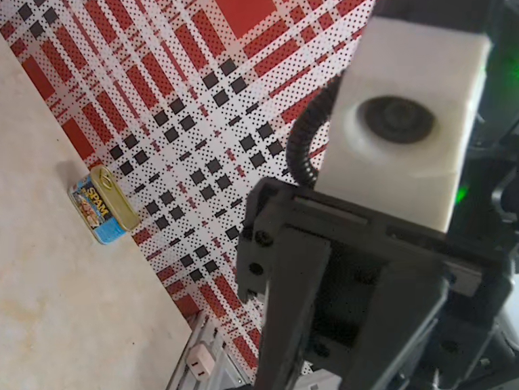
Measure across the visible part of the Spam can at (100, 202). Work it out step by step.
Actual span ≈ 9.3 cm
Edge pixels: (84, 177), (122, 235)
Span in pixels = √((122 − 84)² + (235 − 177)²) = 69 px
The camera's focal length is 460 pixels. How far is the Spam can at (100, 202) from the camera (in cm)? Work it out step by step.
Distance from the camera = focal length × actual span / span in pixels = 460 × 9.3 / 69 = 62.0 cm
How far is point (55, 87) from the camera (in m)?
0.783
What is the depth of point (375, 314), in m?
0.150
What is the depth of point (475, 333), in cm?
17.3
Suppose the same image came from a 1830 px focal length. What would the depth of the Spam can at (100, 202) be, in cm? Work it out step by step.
Distance from the camera = focal length × actual span / span in pixels = 1830 × 9.3 / 69 = 246.7 cm
